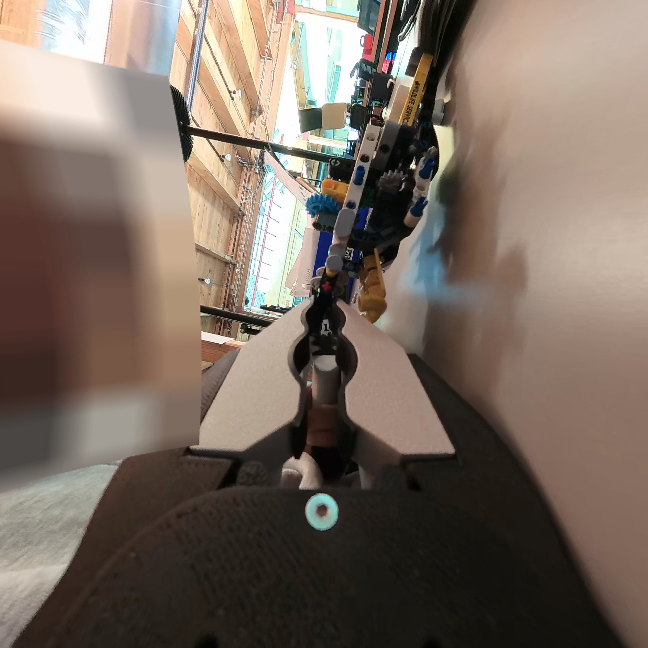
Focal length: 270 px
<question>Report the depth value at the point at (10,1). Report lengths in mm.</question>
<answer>1744 mm</answer>
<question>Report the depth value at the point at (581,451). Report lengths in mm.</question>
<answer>53 mm</answer>
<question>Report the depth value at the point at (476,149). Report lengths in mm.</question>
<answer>127 mm</answer>
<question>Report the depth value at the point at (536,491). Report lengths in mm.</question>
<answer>61 mm</answer>
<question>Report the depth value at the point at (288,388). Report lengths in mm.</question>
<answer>80 mm</answer>
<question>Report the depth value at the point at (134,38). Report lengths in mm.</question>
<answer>2206 mm</answer>
